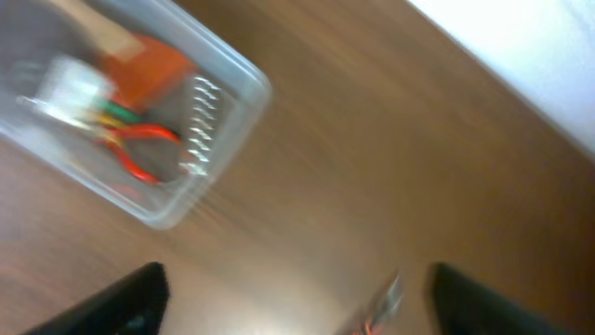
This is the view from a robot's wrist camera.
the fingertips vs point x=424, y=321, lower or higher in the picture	higher
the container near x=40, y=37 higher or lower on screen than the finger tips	higher
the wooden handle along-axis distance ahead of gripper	12.4 in
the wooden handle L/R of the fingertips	left
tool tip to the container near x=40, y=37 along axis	12.5 in
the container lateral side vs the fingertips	left
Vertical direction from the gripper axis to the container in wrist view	up
